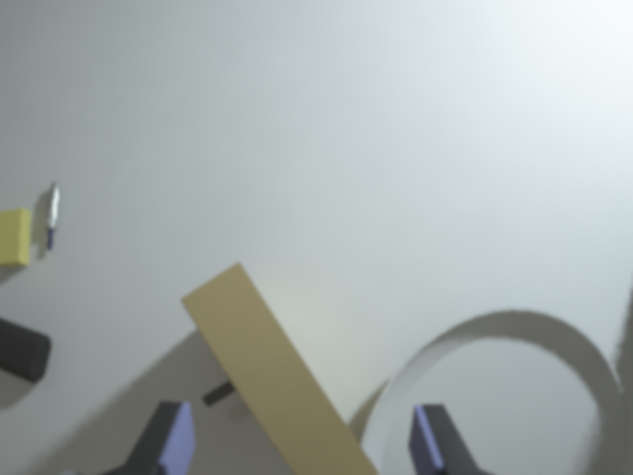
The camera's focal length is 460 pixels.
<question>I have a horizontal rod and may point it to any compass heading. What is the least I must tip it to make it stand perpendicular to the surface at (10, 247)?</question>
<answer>88°</answer>
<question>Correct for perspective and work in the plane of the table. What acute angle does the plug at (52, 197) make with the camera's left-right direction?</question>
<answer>88°</answer>
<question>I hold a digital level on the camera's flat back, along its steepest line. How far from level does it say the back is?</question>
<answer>14°</answer>
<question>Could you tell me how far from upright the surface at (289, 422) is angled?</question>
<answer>90°</answer>
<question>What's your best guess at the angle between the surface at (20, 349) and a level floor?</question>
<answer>1°</answer>
